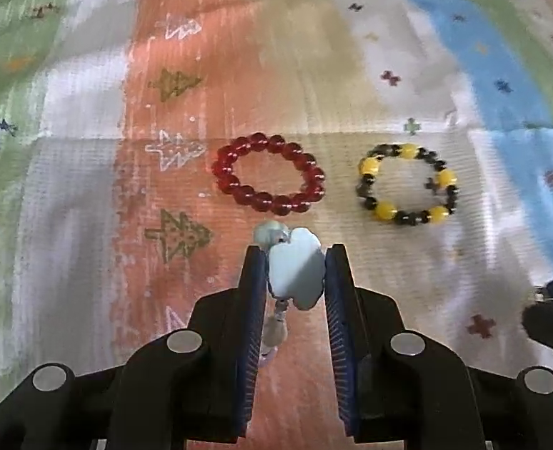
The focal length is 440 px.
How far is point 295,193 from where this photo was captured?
0.302 m

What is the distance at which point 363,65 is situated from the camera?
377 millimetres

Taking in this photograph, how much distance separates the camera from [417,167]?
1.087 feet

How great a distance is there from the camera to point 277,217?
29.4 centimetres

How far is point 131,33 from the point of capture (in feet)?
1.149

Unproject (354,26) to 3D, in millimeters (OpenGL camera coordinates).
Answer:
(78, 198, -406)

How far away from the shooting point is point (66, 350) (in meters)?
0.221

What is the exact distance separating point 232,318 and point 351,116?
0.280 meters

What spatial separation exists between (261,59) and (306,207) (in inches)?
5.90

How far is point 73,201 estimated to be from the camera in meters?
0.267

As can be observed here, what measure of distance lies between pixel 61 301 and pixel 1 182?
100mm

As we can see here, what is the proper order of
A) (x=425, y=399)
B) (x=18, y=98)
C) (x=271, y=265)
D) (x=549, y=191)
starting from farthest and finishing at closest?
1. (x=549, y=191)
2. (x=18, y=98)
3. (x=271, y=265)
4. (x=425, y=399)

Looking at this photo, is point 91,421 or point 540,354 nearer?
point 91,421

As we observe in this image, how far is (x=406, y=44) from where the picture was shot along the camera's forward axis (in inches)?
15.92

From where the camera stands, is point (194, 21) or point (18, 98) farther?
point (194, 21)

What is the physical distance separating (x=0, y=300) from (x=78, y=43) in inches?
9.19

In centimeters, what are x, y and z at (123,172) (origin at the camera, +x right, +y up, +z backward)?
(-10.4, 3.3, -28.7)
